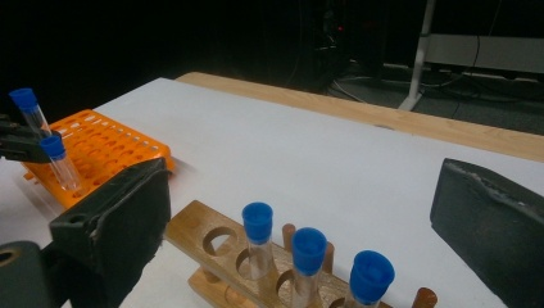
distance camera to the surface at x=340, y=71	210 cm
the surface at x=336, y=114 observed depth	50 cm
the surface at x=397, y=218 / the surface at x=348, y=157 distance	11 cm
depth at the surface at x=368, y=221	28 cm
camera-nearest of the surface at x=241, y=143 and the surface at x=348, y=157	the surface at x=348, y=157
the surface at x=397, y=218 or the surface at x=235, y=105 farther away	the surface at x=235, y=105
